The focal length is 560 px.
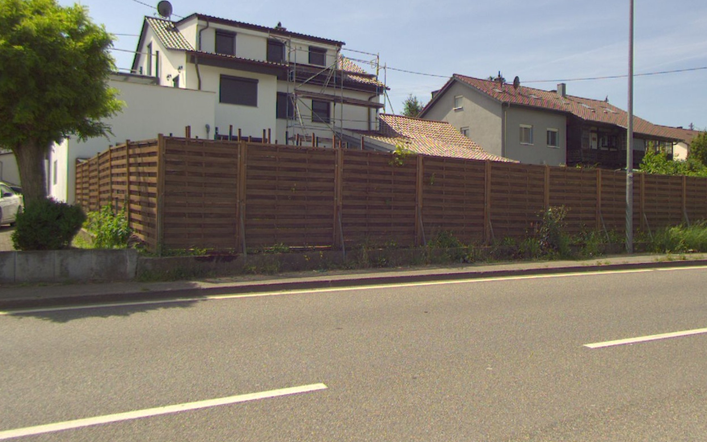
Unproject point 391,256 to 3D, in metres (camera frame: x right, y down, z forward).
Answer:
(0.72, 0.65, 10.79)

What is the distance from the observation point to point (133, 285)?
25.3ft

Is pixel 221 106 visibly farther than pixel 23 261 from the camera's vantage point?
Yes

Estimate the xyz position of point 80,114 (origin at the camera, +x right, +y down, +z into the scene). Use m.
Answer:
(-4.61, -1.72, 9.39)

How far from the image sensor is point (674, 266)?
1174 cm

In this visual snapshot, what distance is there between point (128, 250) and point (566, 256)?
349 inches

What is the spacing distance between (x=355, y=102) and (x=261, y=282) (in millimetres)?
22254

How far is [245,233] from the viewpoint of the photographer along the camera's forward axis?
31.8 ft

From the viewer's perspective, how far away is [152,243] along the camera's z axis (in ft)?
28.8

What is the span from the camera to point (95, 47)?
8784 millimetres

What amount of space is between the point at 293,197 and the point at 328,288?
7.28ft

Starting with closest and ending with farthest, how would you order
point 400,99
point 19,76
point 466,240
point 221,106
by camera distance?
point 19,76 < point 466,240 < point 221,106 < point 400,99

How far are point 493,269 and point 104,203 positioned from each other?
26.7 ft

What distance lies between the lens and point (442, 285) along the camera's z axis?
8.87 m

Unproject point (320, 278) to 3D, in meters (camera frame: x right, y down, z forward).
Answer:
(-0.51, 0.86, 8.83)

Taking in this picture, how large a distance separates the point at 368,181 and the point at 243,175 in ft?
8.17

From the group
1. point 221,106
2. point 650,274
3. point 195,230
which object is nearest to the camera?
point 195,230

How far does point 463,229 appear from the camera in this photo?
12.1 meters

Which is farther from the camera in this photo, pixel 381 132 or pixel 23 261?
pixel 381 132

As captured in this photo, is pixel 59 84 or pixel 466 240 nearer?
pixel 59 84

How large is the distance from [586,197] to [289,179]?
8.09 metres

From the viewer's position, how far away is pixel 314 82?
92.6 feet

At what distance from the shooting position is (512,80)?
4082 cm
